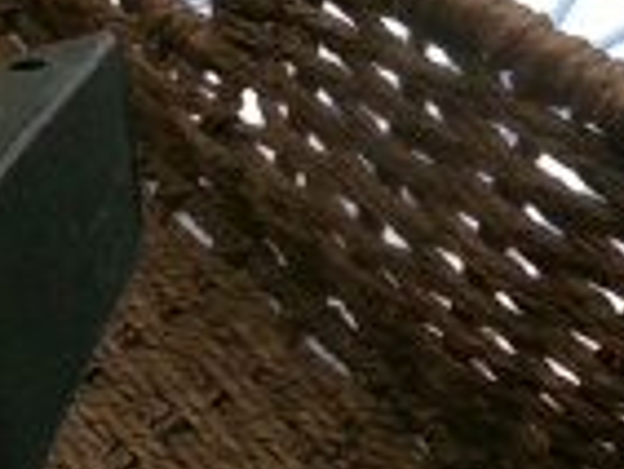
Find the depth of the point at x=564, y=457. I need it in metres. Roughly 0.179 metres.
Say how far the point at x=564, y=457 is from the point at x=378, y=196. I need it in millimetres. Roughly 61 millimetres.
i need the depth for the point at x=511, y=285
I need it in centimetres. Roughly 16.4 centimetres.
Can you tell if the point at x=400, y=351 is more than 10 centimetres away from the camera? Yes.
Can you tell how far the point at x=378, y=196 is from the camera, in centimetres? Roughly 18.7 centimetres.
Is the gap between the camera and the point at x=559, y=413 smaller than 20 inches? Yes.
